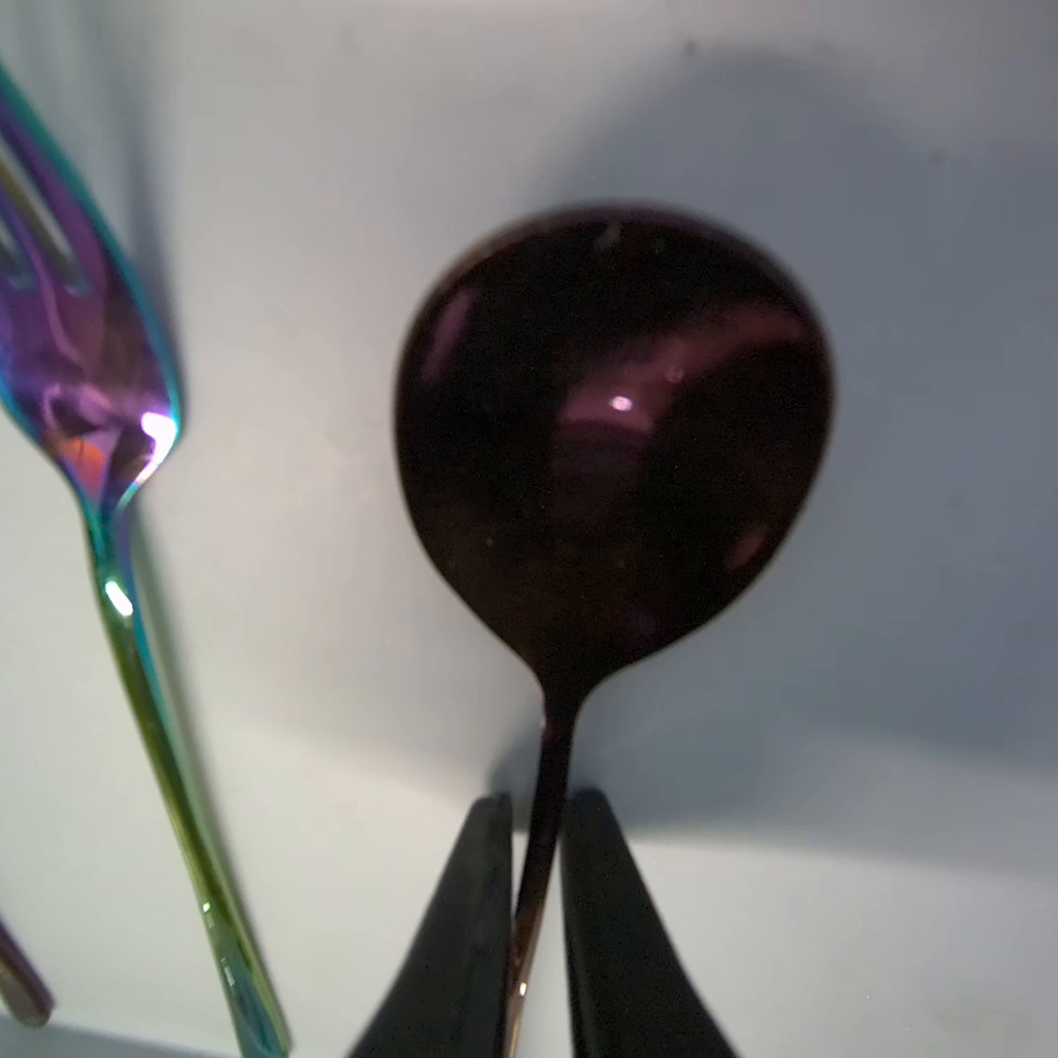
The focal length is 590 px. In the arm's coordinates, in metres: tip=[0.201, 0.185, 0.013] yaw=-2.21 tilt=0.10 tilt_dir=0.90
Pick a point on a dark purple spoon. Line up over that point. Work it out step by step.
Dark purple spoon: pixel (614, 441)
Where the gripper would land: (554, 843)
Offset right in the image ≈ 0.004 m
Offset up in the image ≈ 0.064 m
Image right, in the arm's axes = (cos(yaw), sin(yaw)) = (cos(-2.21), sin(-2.21)) = (-0.597, -0.803)
Image up, in the arm's axes = (-sin(yaw), cos(yaw)) = (0.803, -0.597)
Move = offset right * image right + offset up * image up = 0.004 * (-0.597, -0.803) + 0.064 * (0.803, -0.597) = (0.049, -0.041) m
Goal = tip + move = (0.201, 0.185) + (0.049, -0.041) = (0.250, 0.144) m
Length of the move = sqrt(0.049^2 + (-0.041)^2) = 0.064 m
Lined up before the move (within 0.02 m)? 0.064 >= 0.02, so no
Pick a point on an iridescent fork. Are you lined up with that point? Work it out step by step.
Iridescent fork: pixel (83, 368)
Where the gripper would land: (554, 843)
Offset right in the image ≈ -0.057 m
Offset up in the image ≈ 0.070 m
Image right, in the arm's axes = (cos(yaw), sin(yaw)) = (cos(-2.21), sin(-2.21)) = (-0.597, -0.803)
Image up, in the arm's axes = (-sin(yaw), cos(yaw)) = (0.803, -0.597)
Move = offset right * image right + offset up * image up = -0.057 * (-0.597, -0.803) + 0.070 * (0.803, -0.597) = (0.090, 0.004) m
Goal = tip + move = (0.201, 0.185) + (0.090, 0.004) = (0.291, 0.189) m
Length of the move = sqrt(0.090^2 + 0.004^2) = 0.090 m
Lined up (within 0.02 m)? 0.090 >= 0.02, so no
